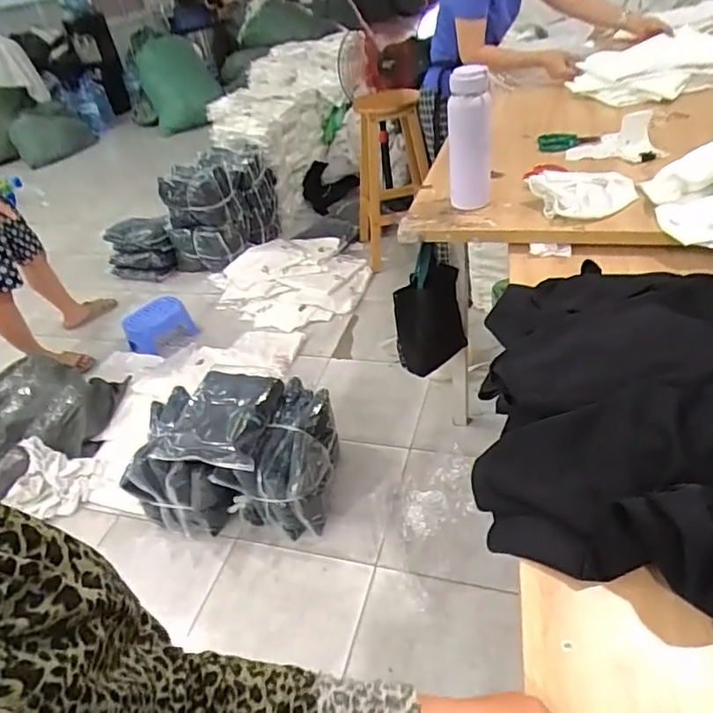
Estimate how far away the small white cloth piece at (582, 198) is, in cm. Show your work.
Opposite edges: (532, 194), (638, 196)
Physical size ≈ 22.0 cm
Size in the image = √((638 - 532)² + (196 - 194)²) = 106 px
Focal length ≈ 560 px
Distance = focal length · physical size / size in the image = 560 · 22.0 / 106 = 116.2 cm
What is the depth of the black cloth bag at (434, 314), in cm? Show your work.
Opposite edges: (431, 266), (444, 364)
Physical size ≈ 25.0 cm
Size in the image = √((444 - 431)² + (364 - 266)²) = 99 px
Distance = focal length · physical size / size in the image = 560 · 25.0 / 99 = 141.4 cm
